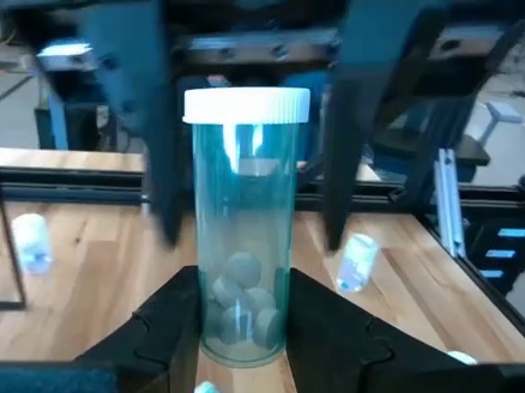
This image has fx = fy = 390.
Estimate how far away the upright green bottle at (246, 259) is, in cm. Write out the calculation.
True size ≈ 6.2 cm
Endpoints: (246, 88), (246, 366)
Size in the image = 366 − 88 = 278 px
Depth = focal length × true size ÷ size in the image = 390 × 6.2 ÷ 278 = 8.7 cm
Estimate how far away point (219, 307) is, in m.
0.089
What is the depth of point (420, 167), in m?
0.572
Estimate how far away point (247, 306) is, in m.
0.088
